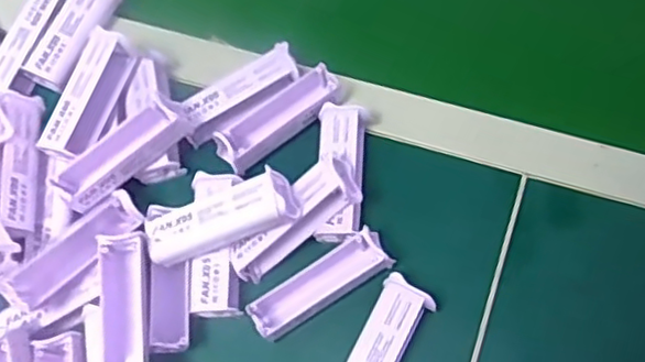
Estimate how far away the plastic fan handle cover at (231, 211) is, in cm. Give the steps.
Endpoints: (148, 253), (292, 189)
Physical size ~ 10.5 cm
Apparent size = sqrt((292 - 148)**2 + (253 - 189)**2) = 158 px
Focal length ~ 700 px
Depth = focal length * physical size / apparent size = 700 * 10.5 / 158 = 46.5 cm
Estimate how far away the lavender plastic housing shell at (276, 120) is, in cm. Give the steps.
Endpoints: (222, 158), (333, 75)
Physical size ~ 10.4 cm
Apparent size = sqrt((333 - 222)**2 + (158 - 75)**2) = 139 px
Depth = focal length * physical size / apparent size = 700 * 10.4 / 139 = 52.4 cm
